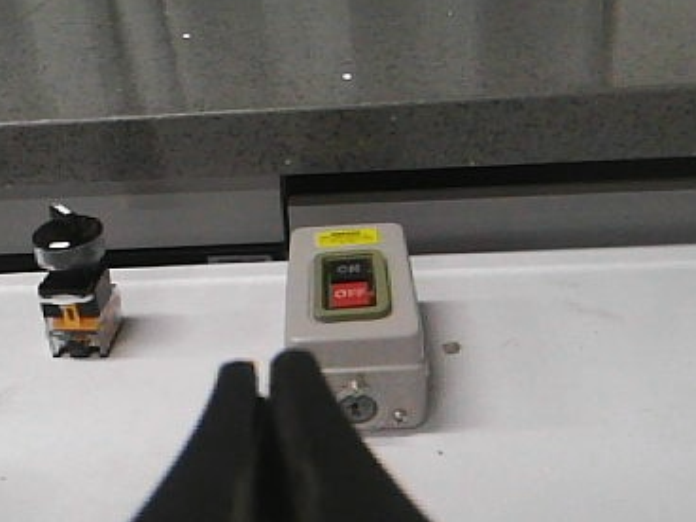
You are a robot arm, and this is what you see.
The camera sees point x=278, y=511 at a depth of 9.1 centimetres.
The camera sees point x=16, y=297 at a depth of 52.0 centimetres.
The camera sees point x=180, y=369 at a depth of 45.5 centimetres.
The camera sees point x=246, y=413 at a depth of 9.7 centimetres.
